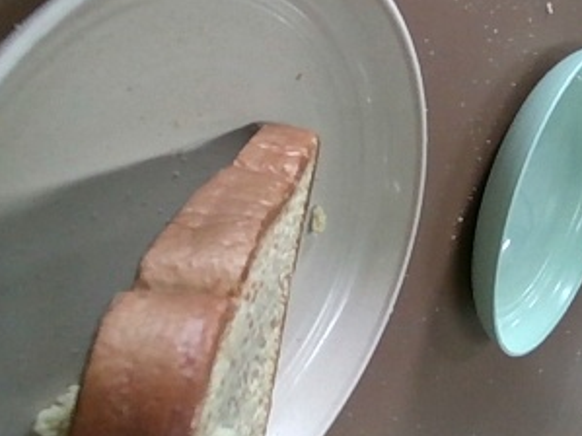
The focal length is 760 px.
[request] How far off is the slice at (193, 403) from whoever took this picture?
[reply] 11.4 cm.
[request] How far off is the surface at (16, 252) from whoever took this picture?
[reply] 18.9 cm.
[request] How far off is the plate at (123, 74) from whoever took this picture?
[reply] 19.4 cm.
